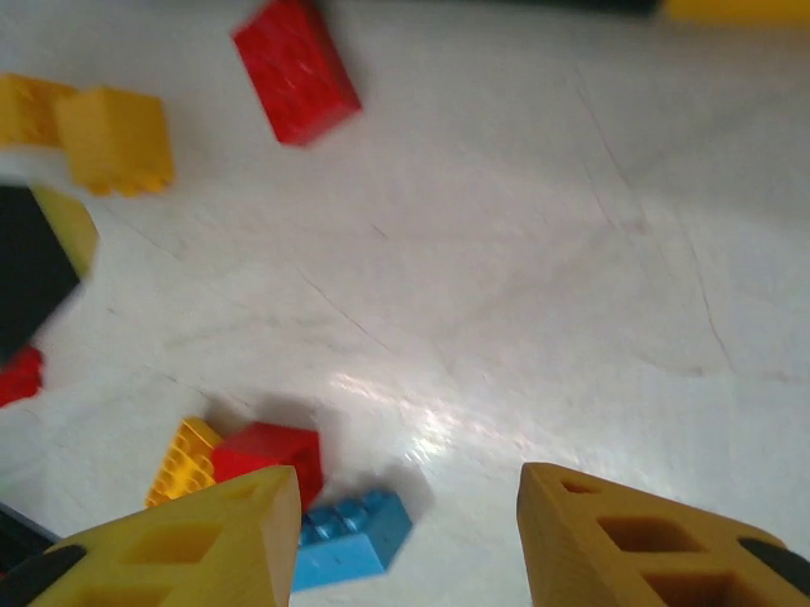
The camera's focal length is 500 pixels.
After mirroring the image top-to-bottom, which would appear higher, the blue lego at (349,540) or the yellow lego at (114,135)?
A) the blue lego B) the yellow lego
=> A) the blue lego
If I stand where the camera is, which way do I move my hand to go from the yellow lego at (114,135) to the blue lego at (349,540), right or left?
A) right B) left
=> A) right
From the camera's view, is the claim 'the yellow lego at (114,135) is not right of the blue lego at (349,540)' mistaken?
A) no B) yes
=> A) no
